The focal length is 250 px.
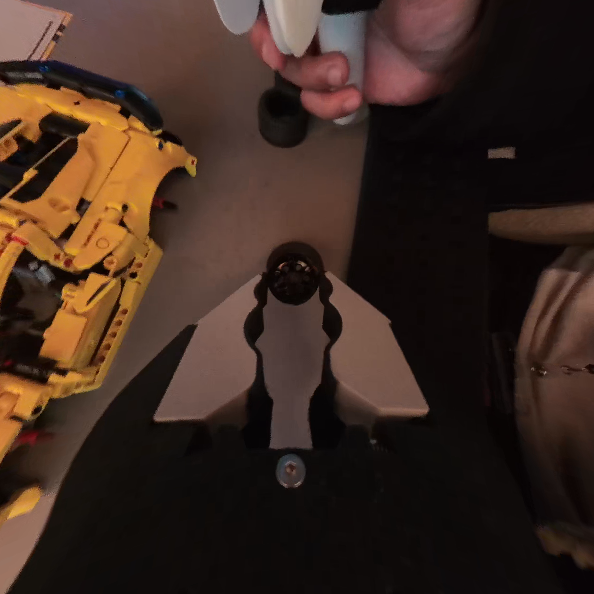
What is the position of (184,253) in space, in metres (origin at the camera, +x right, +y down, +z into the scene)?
(-0.086, -0.033, 0.191)

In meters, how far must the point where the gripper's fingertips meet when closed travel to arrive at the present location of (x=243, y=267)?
0.059

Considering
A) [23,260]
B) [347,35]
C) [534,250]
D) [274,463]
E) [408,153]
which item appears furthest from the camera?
[534,250]

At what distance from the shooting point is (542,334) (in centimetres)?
22.4

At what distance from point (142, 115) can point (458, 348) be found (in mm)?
248

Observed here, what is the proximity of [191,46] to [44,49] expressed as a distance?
124 millimetres

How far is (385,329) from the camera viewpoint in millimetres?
92

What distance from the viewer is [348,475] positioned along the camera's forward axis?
0.049 meters

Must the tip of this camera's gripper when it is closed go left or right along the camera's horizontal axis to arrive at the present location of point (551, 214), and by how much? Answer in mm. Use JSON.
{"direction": "right", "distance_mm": 232}

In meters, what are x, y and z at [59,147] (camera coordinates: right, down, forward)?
(-0.131, -0.083, 0.138)

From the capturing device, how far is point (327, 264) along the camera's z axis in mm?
200

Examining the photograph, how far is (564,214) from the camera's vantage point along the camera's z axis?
220 mm

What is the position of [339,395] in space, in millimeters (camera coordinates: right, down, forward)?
(12, 28, 70)

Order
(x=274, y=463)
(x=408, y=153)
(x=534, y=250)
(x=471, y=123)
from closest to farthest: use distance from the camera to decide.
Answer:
1. (x=274, y=463)
2. (x=471, y=123)
3. (x=408, y=153)
4. (x=534, y=250)

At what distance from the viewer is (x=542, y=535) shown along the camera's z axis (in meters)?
0.146

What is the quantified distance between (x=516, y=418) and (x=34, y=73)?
0.426 meters

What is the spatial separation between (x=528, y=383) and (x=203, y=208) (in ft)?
1.014

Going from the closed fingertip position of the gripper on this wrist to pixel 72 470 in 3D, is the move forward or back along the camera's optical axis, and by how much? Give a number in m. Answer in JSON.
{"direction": "back", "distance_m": 0.099}

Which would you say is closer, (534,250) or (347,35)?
(347,35)

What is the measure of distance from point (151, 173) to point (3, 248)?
8.1 centimetres

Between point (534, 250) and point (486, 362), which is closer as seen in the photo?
point (486, 362)

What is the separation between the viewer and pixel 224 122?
0.726 feet

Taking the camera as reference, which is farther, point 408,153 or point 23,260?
point 408,153

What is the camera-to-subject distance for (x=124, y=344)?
0.172 metres

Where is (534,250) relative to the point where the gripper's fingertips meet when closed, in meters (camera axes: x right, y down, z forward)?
(0.262, -0.037, 0.122)

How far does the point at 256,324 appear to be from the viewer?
10.2 cm

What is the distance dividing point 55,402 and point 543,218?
1.366ft
